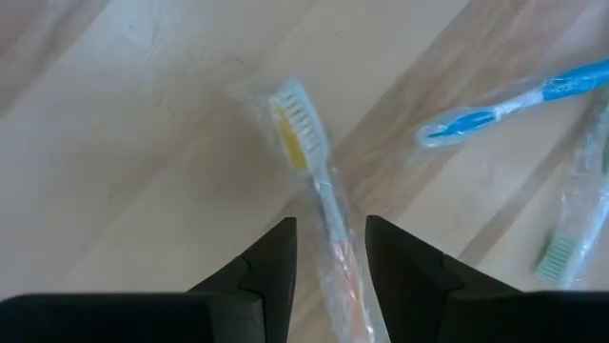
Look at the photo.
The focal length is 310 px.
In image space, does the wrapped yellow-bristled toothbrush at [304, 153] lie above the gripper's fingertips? yes
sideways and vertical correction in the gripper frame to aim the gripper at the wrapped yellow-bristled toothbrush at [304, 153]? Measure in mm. 11 left and 23 up
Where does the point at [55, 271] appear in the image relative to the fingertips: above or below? below
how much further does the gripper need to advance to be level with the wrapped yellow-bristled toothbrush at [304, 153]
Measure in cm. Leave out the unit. 1.5
